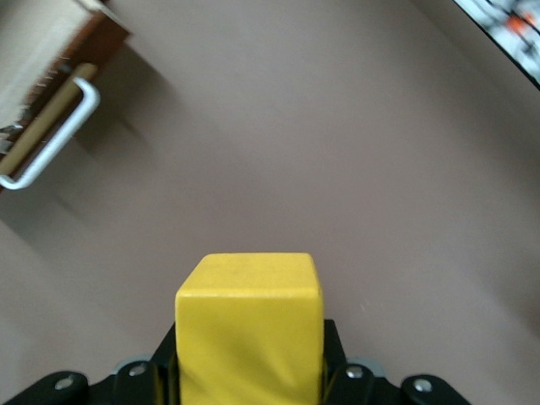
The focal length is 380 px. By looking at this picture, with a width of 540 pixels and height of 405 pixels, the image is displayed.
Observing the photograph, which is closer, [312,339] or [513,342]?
[312,339]

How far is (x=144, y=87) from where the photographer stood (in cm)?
59.6

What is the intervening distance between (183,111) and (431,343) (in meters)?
0.551

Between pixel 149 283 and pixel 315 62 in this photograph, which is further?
pixel 149 283

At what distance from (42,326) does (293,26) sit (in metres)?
0.648

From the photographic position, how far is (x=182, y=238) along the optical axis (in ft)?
2.020

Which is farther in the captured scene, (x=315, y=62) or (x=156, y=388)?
(x=315, y=62)

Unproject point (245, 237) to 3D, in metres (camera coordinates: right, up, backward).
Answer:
(-0.039, -0.056, -0.608)

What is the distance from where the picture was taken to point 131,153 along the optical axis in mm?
608

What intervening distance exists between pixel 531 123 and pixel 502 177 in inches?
3.64

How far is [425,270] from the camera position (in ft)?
1.942

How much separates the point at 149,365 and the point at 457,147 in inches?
22.63

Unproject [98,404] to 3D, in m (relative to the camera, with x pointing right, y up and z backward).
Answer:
(-0.049, -0.058, -0.107)

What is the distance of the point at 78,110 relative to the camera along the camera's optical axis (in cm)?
45.0

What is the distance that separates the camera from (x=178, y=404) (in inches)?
5.49

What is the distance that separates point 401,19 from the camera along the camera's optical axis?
558 mm

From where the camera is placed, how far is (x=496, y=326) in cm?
59.2

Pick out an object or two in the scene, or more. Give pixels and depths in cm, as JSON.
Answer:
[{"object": "yellow block", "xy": [249, 336], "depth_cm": 12.4}]
